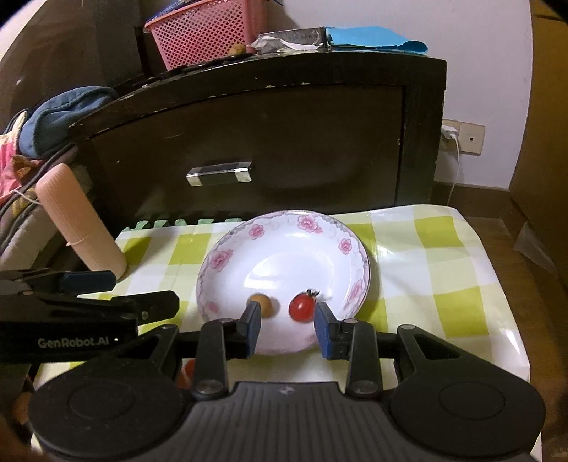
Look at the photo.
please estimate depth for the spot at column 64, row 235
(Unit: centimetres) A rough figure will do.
26 cm.
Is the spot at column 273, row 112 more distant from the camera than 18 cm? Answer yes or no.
Yes.
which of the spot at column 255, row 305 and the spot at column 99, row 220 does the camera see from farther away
The spot at column 99, row 220.
